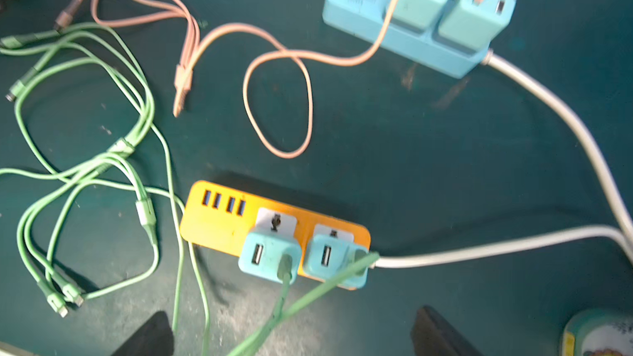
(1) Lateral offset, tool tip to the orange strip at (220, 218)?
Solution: left: 58 mm
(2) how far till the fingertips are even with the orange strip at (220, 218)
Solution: about 133 mm
